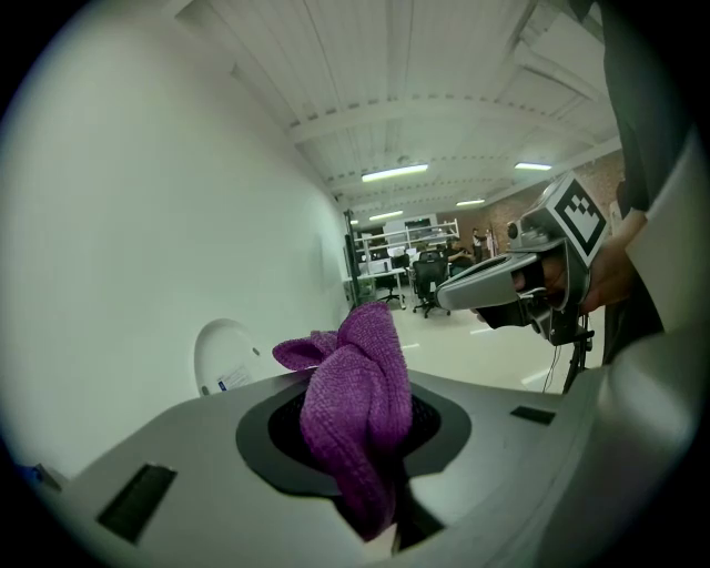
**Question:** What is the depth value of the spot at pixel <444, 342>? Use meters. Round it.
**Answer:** ~1.8m.

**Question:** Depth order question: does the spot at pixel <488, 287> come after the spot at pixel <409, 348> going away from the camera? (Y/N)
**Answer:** N.

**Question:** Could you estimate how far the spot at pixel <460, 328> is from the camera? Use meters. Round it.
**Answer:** ~2.0m.

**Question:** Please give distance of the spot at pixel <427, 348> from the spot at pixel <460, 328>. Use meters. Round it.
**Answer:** ~0.6m.

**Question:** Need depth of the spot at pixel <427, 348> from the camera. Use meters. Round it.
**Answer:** ~1.8m.

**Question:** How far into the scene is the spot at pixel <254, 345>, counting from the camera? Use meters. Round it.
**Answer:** ~0.6m.

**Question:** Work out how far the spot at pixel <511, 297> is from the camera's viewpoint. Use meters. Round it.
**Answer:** ~0.1m.

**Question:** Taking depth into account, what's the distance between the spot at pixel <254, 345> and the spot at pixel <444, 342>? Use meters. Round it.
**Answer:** ~2.0m.

